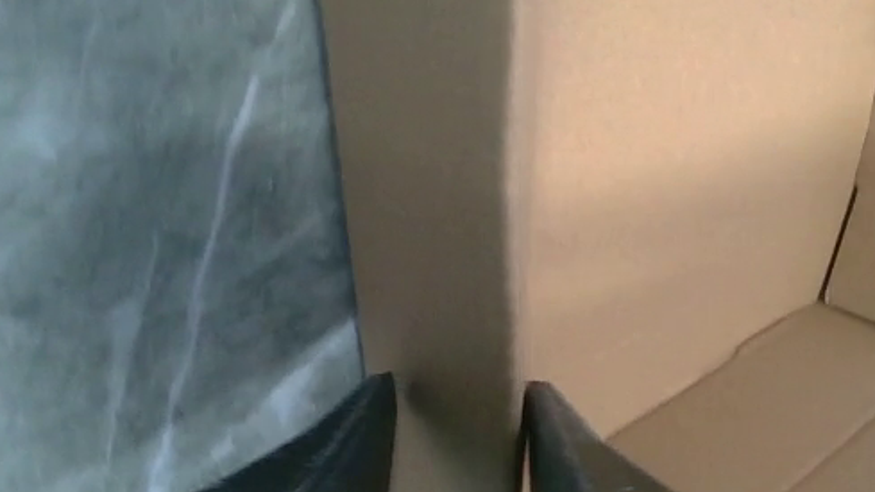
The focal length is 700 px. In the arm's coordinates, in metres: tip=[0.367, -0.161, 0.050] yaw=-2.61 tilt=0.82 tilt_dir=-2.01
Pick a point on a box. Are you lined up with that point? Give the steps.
Box: pixel (695, 138)
Going straight down, the gripper lands at: (366, 328)
Error right in the image ≈ 0.119 m
Error up in the image ≈ 0.032 m
Image right, in the arm's axes = (cos(yaw), sin(yaw)) = (cos(-2.61), sin(-2.61)) = (-0.862, -0.507)
Image up, in the arm's axes = (-sin(yaw), cos(yaw)) = (0.507, -0.862)
Move = error right × image right + error up × image up = 0.119 × (-0.862, -0.507) + 0.032 × (0.507, -0.862) = (-0.086, -0.088) m
Goal = tip + move = (0.367, -0.161) + (-0.086, -0.088) = (0.281, -0.249) m
Distance to move = √((-0.086)² + (-0.088)²) = 0.123 m
Lined up (within 0.02 m)? 0.123 ≥ 0.02, so no
